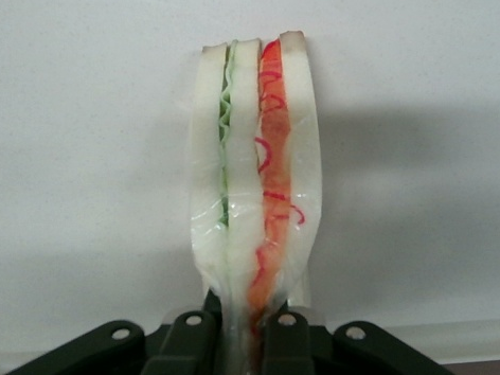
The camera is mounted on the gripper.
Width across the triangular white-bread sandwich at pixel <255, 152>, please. Approximately 43 mm.
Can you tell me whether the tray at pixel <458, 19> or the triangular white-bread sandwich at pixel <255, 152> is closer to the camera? The triangular white-bread sandwich.
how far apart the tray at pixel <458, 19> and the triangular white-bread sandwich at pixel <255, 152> Approximately 120 mm.
